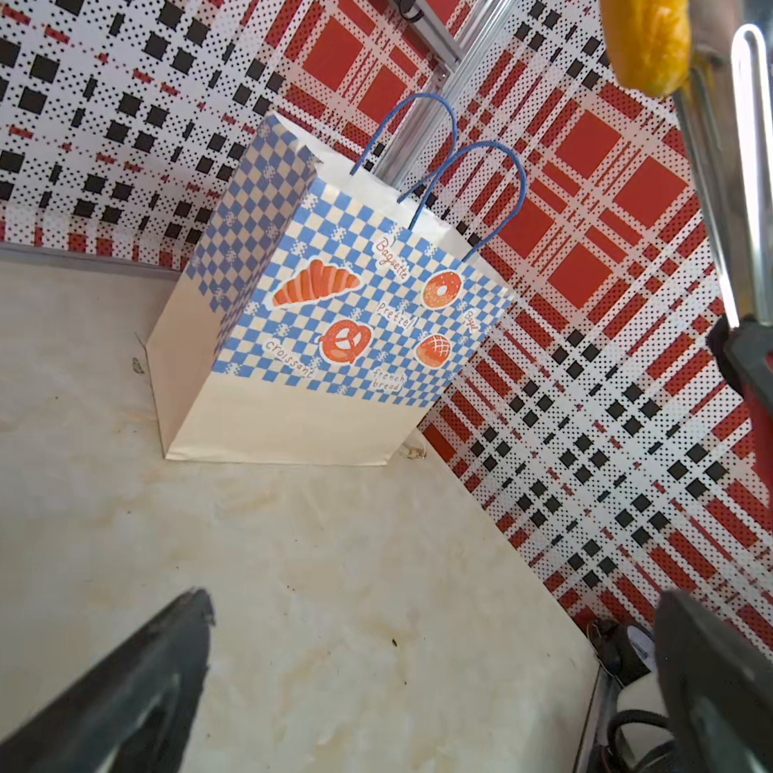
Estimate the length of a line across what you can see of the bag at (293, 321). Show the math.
True size: about 29.9 cm
Edges: (186, 267), (439, 396)
Apparent size = sqrt((439 - 186)^2 + (396 - 267)^2) = 284 px
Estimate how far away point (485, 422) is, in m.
0.772
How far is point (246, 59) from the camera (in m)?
0.558
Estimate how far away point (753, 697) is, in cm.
6.8
